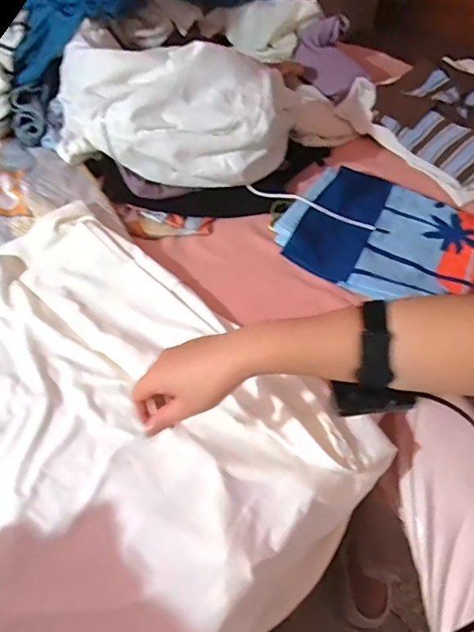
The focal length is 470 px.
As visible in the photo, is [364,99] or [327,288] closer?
[327,288]

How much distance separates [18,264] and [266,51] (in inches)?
29.07

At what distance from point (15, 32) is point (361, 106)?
66.5 centimetres

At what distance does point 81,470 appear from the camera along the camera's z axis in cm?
50.7

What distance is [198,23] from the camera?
3.340 feet

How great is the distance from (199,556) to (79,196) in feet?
1.774

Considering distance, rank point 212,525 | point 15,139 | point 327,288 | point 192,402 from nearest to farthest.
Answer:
1. point 192,402
2. point 212,525
3. point 327,288
4. point 15,139

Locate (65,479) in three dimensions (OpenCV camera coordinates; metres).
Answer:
(-0.183, 0.175, 0.500)

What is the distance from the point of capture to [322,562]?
536 millimetres

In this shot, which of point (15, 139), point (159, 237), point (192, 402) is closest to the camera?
point (192, 402)

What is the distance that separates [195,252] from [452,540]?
50.6 cm

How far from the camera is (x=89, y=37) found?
857mm

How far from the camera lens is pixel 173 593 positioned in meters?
0.442

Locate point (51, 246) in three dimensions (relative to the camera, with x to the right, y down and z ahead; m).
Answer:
(-0.269, -0.101, 0.678)

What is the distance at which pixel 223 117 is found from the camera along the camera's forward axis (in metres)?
0.680

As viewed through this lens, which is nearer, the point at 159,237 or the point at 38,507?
the point at 38,507

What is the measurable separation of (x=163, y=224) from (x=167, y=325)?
20.9 cm

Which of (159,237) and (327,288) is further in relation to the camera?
(159,237)

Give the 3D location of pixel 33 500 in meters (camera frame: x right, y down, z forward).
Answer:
(-0.211, 0.191, 0.484)

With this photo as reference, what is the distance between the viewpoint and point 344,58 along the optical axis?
3.228 ft

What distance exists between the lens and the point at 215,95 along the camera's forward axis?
67.3cm

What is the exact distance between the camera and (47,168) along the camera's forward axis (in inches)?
30.03

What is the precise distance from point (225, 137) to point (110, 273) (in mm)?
265
